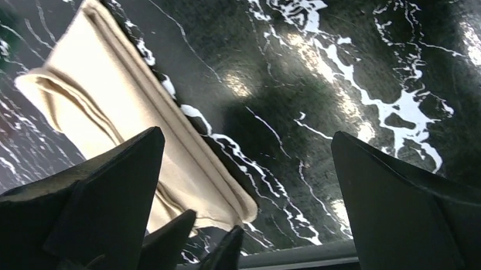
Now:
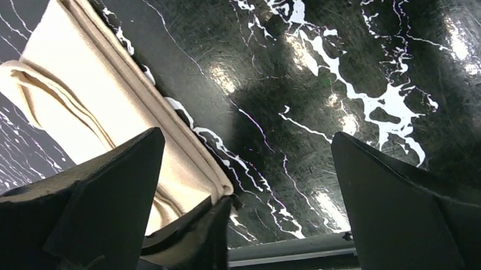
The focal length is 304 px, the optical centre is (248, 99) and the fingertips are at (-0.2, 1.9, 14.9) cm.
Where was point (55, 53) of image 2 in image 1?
[79, 63]
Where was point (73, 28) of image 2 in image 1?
[97, 40]
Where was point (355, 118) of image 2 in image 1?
[370, 124]
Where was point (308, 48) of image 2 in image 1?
[323, 56]
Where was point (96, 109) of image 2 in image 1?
[113, 116]
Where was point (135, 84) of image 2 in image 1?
[150, 92]
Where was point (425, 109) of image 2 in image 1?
[440, 114]
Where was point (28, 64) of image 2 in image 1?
[53, 72]
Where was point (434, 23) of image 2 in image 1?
[446, 30]
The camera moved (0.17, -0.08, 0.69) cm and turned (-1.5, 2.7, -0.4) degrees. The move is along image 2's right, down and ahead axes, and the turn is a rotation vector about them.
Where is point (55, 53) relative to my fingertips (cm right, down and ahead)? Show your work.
Match in image 1: (79, 63)
Lens distortion: small
With the camera's turn undone = (79, 63) rotated by (1.5, -2.7, 0.4) degrees = (59, 53)
Disparity in x = 59 - 55 = 4 px, too small to triangulate
Depth: about 27.0 cm
Right of the camera: about -17.4 cm
Down from the camera: about -4.1 cm
From the fingertips = (right, down, depth) - fingertips = (-17.4, -4.1, 27.0) - (-0.2, 1.9, 14.9) = (-17.2, -6.0, 12.1) cm
Between the fingers? no
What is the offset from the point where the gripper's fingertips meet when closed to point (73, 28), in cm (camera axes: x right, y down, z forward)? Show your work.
Match in image 1: (97, 40)
Lens distortion: small
With the camera's turn undone = (97, 40) rotated by (1.5, -2.7, 0.4) degrees = (78, 29)
Disparity in x = 78 - 73 = 5 px, too small to triangulate
Depth: about 23.8 cm
Right of the camera: about -13.9 cm
Down from the camera: about -5.6 cm
From the fingertips = (right, down, depth) - fingertips = (-13.9, -5.6, 23.8) - (-0.2, 1.9, 14.9) = (-13.7, -7.5, 8.9) cm
Between the fingers? no
